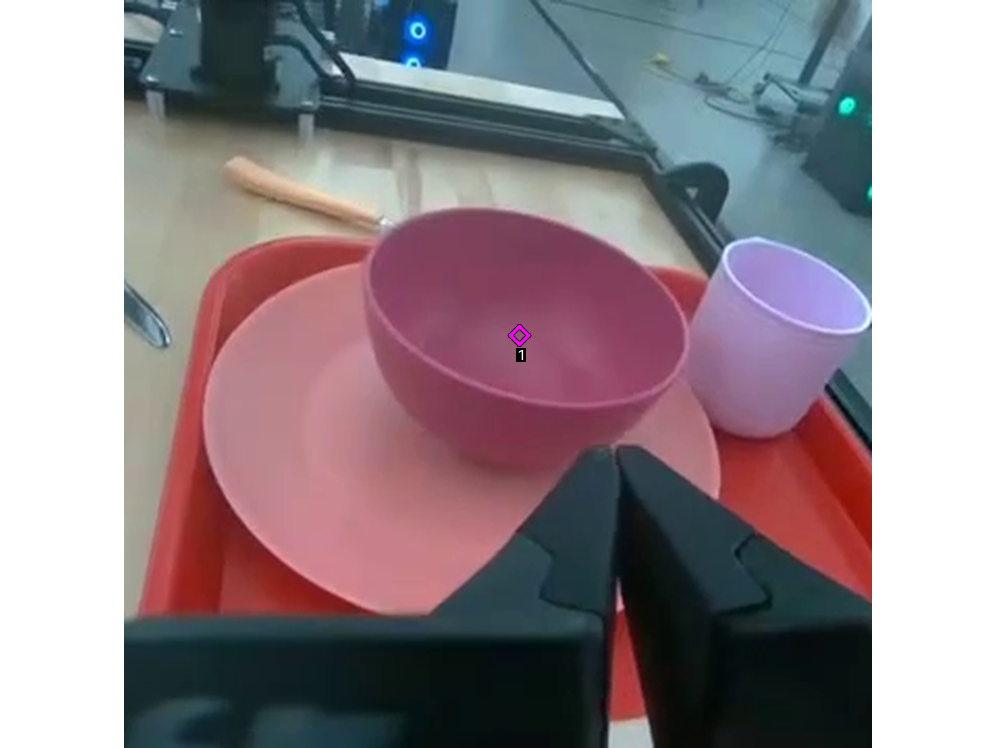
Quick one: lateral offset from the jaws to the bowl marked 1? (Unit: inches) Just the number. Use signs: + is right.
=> -1.3
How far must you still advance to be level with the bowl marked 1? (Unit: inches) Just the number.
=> 10.6
